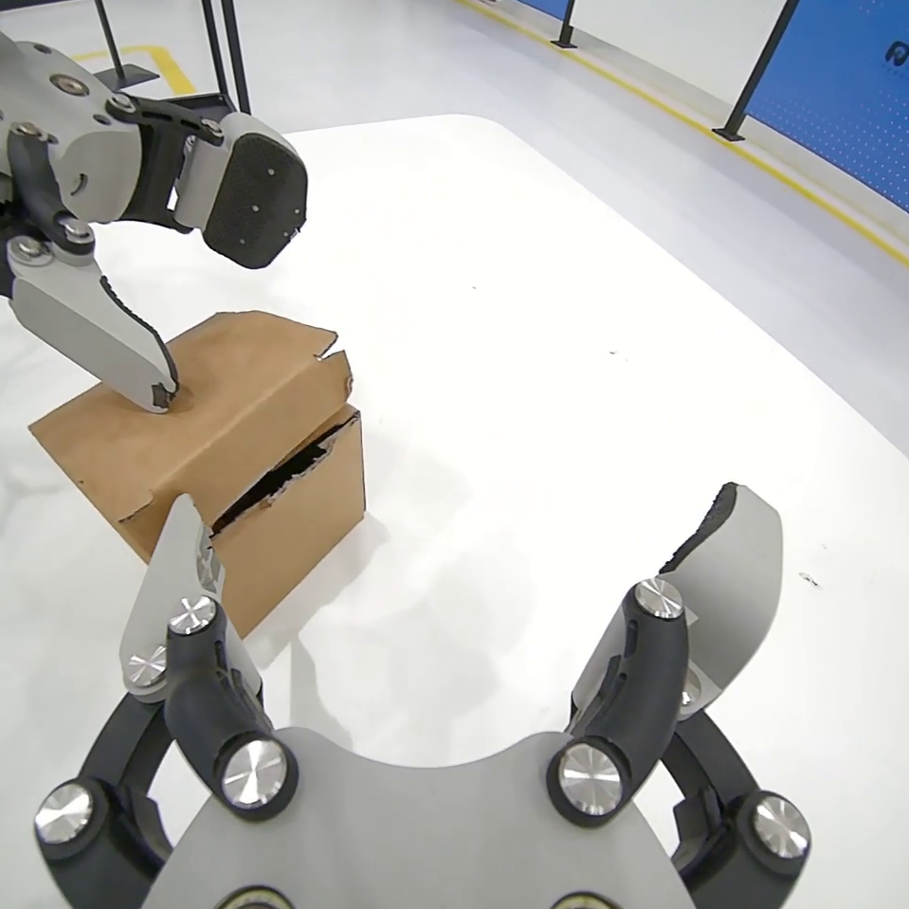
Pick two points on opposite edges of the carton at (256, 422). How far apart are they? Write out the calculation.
True size: about 7.9 cm
Opposite edges: (127, 541), (332, 353)
Apparent size = sqrt((332 - 127)^2 + (541 - 353)^2) = 278 px
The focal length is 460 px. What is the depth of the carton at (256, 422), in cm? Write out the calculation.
Distance = focal length * true size / apparent size = 460 * 7.9 / 278 = 13.1 cm
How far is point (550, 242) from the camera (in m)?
0.380
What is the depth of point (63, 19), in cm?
232.1
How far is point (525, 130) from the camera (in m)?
2.070
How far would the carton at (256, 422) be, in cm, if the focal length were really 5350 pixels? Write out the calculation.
Distance = focal length * true size / apparent size = 5350 * 7.9 / 278 = 152.0 cm
